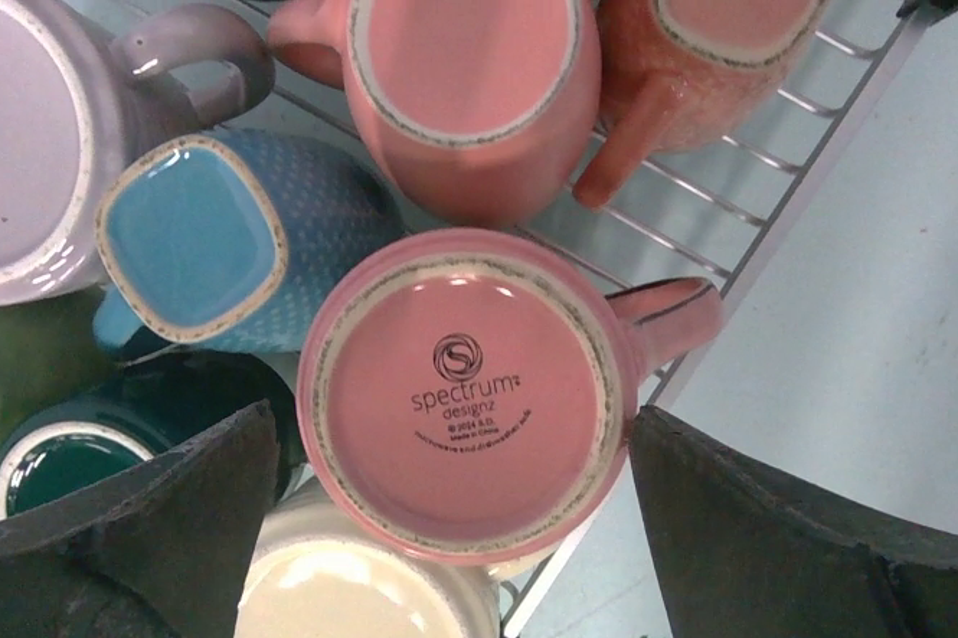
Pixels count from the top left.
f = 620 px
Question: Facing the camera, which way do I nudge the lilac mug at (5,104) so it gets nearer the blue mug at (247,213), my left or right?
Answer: Left

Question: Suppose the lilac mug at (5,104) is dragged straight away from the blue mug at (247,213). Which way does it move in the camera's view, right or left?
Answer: Left

